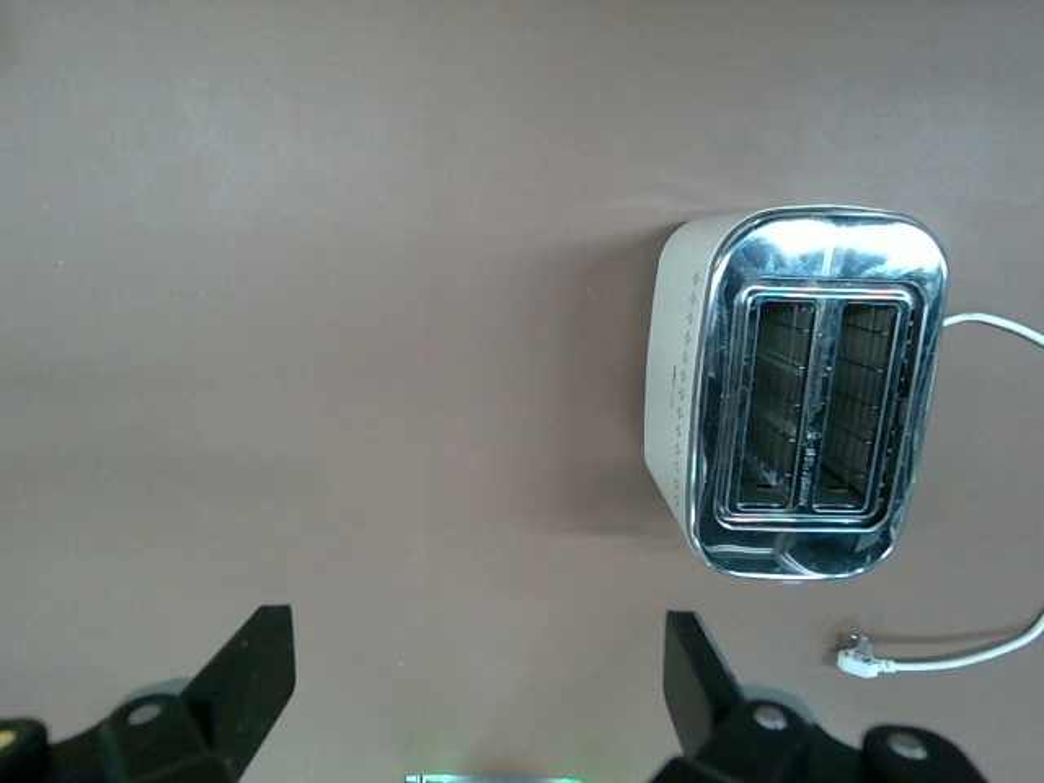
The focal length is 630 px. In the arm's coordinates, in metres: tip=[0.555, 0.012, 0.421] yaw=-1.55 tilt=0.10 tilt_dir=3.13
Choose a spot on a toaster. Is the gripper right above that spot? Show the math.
Toaster: at (795, 330)
Spot straight below the gripper: (510, 362)
Gap right in the image ≈ 0.186 m
Gap up in the image ≈ 0.045 m
Image right, in the arm's axes = (cos(yaw), sin(yaw)) = (cos(-1.55), sin(-1.55)) = (0.021, -1.000)
Image up, in the arm's axes = (-sin(yaw), cos(yaw)) = (1.000, 0.021)
Move = gap right × image right + gap up × image up = 0.186 × (0.021, -1.000) + 0.045 × (1.000, 0.021) = (0.049, -0.185) m
Goal = tip + move = (0.555, 0.012) + (0.049, -0.185) = (0.604, -0.173) m
Length of the move = √(0.049² + (-0.185)²) = 0.191 m
Lined up (within 0.02 m)? 0.191 ≥ 0.02, so no
